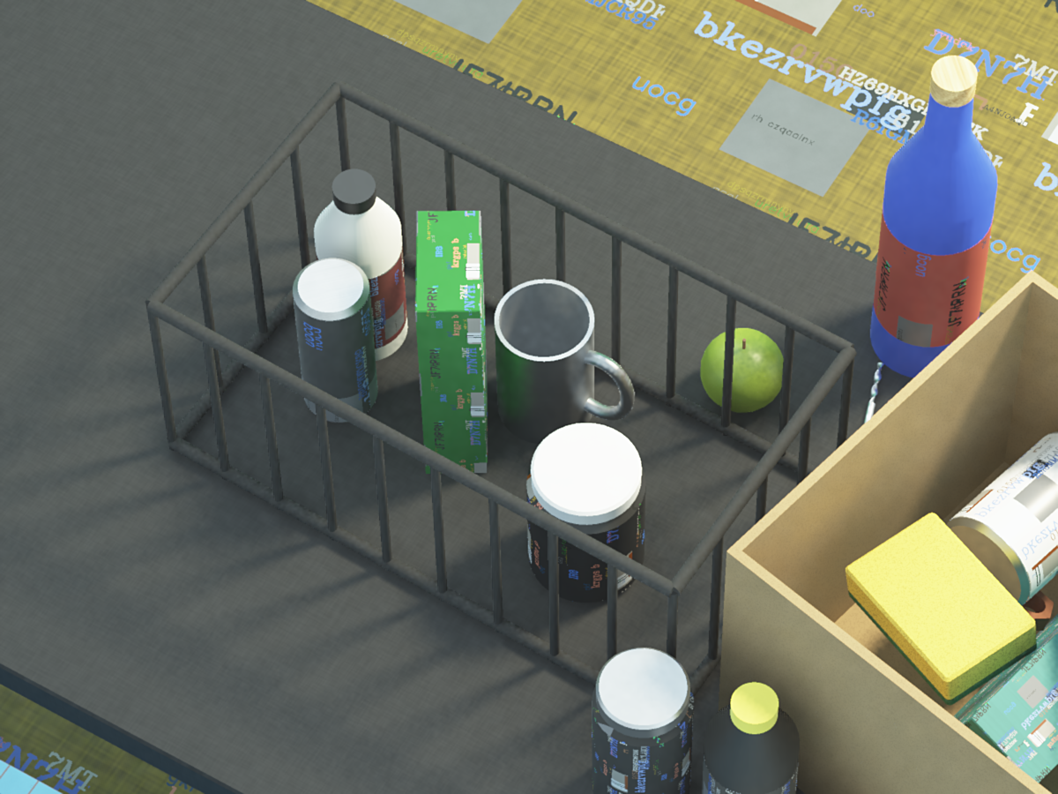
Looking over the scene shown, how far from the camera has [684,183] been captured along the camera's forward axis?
293.1cm

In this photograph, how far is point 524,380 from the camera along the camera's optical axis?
2741 millimetres

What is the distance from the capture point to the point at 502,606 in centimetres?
272.8

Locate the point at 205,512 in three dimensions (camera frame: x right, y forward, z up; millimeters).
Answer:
(-227, 2775, -81)

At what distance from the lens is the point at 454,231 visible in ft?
8.733

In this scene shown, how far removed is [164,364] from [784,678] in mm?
492

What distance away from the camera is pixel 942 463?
268.7 centimetres

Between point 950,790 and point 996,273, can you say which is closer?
point 950,790

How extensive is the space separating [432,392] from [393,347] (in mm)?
146

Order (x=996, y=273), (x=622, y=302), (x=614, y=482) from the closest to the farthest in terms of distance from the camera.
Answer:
1. (x=614, y=482)
2. (x=622, y=302)
3. (x=996, y=273)

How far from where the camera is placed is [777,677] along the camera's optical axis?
2.557m

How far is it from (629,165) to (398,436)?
0.430 meters

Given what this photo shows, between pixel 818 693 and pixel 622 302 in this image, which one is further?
pixel 622 302

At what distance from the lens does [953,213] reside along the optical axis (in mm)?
2671

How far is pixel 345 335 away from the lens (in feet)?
8.936

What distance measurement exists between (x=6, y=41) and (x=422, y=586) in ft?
1.943

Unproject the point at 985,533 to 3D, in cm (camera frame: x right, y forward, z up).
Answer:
(30.1, 260.5, -9.0)
